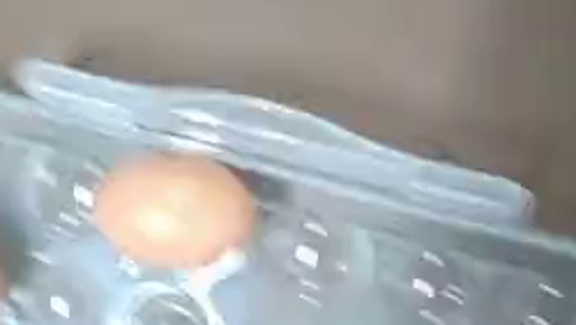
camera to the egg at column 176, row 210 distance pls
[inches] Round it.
Roughly 13 inches
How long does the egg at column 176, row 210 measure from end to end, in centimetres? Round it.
Roughly 6 centimetres
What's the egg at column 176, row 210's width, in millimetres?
Roughly 41 millimetres
